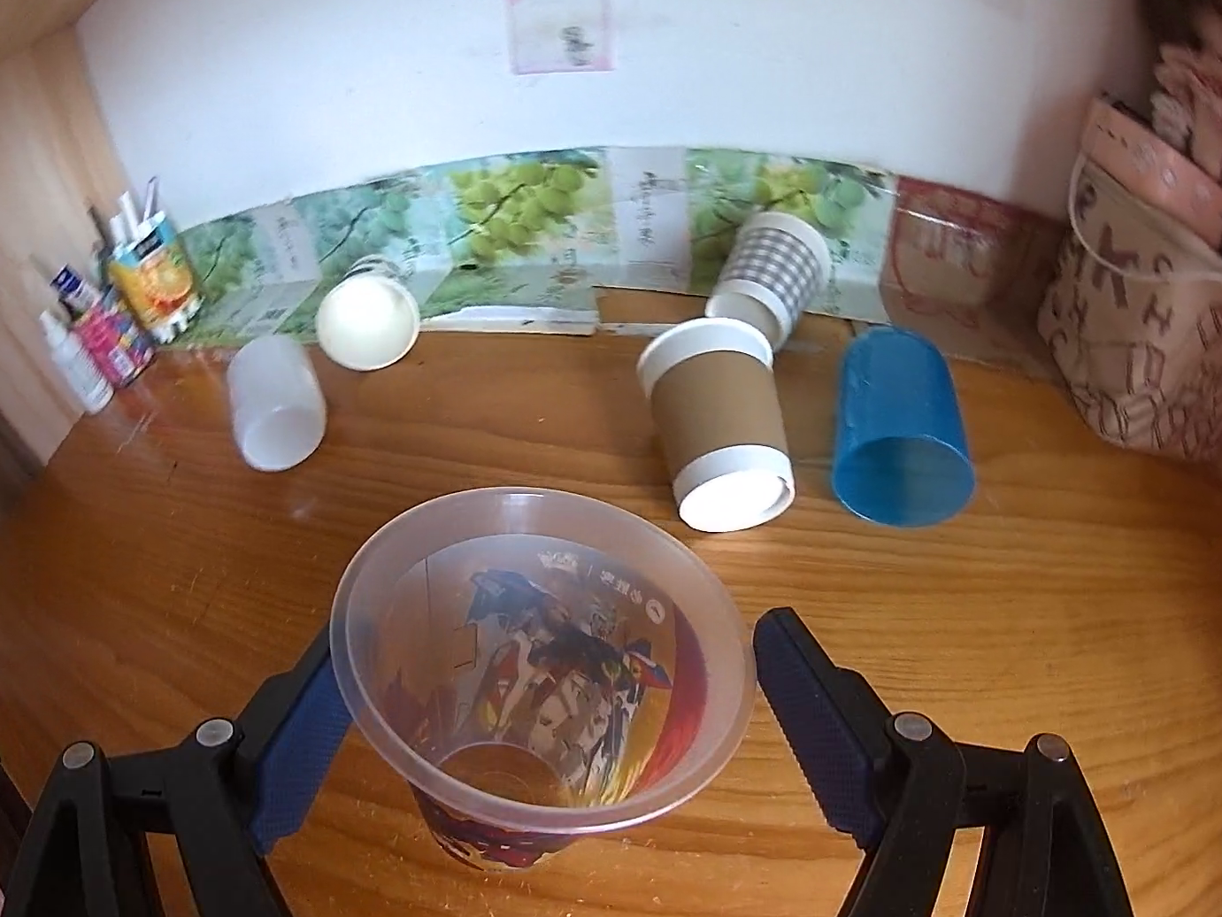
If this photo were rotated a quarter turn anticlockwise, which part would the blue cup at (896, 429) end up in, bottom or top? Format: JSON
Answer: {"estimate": "top"}
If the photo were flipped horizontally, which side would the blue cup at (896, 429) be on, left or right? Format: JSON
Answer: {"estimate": "left"}
